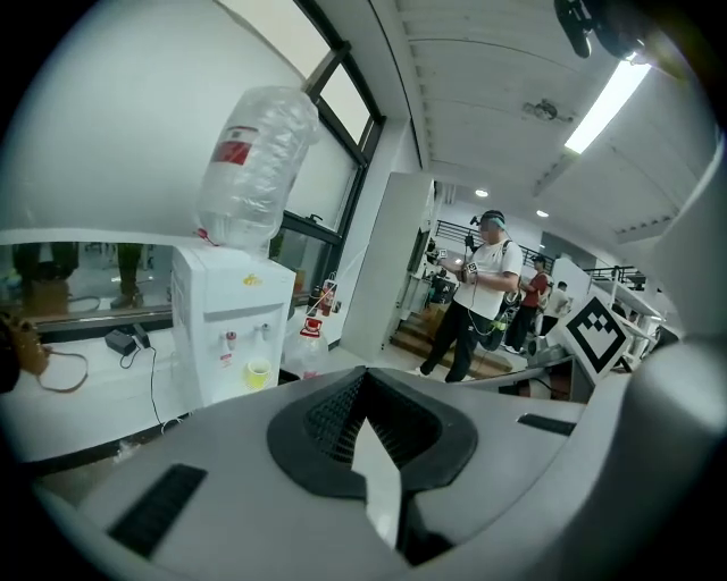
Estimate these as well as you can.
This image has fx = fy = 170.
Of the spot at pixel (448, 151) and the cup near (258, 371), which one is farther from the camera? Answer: Looks like the spot at pixel (448, 151).
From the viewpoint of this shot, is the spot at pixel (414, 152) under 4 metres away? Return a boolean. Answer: true
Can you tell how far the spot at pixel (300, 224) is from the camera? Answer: Its depth is about 1.19 metres.
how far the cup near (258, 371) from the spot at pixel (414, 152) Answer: Looks like 2.83 metres.
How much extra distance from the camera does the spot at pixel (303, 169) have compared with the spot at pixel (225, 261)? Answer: by 0.71 metres
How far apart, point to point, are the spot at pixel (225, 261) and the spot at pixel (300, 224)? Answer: The distance is about 0.97 metres.
